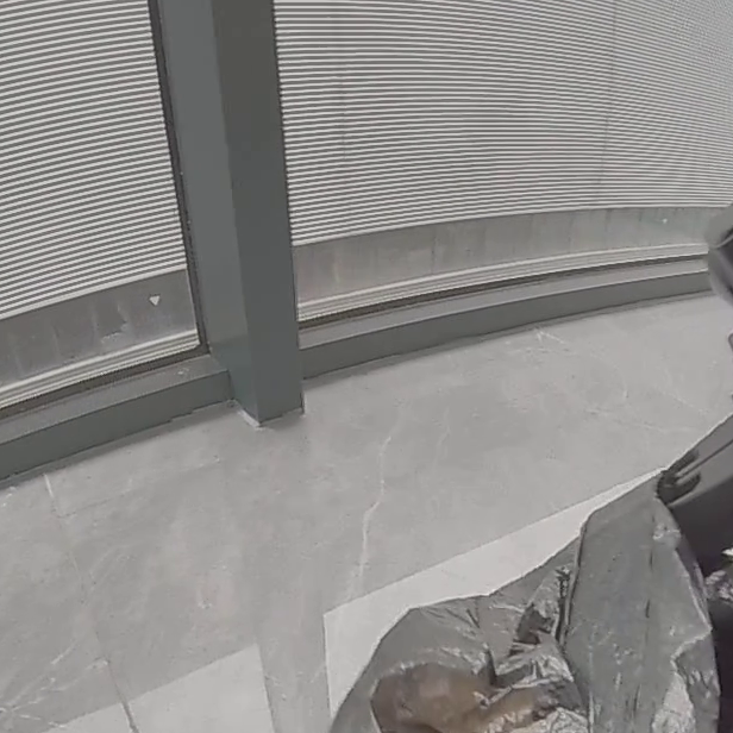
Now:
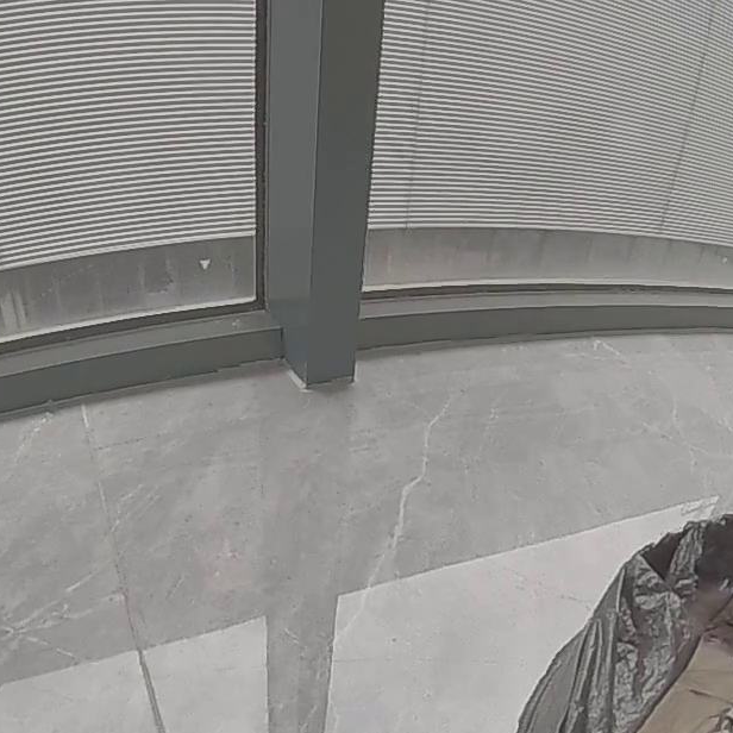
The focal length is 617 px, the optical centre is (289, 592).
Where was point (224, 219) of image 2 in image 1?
[162, 255]
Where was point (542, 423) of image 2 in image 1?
[493, 426]
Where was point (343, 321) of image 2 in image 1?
[284, 354]
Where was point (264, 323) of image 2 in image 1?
[209, 367]
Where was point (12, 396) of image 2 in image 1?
out of view
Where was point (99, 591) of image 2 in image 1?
[82, 660]
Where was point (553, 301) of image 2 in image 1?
[492, 300]
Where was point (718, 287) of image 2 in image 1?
[654, 257]
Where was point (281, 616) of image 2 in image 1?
[259, 661]
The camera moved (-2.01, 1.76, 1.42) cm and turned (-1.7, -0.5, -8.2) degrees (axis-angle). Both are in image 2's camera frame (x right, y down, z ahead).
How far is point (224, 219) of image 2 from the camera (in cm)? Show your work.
Match in image 1: (162, 255)
Lens distortion: too large to triangulate
Depth by eye ≈ 70.5 cm
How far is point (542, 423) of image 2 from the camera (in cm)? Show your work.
Match in image 1: (493, 426)
Lens distortion: too large to triangulate
Depth by eye ≈ 69.1 cm
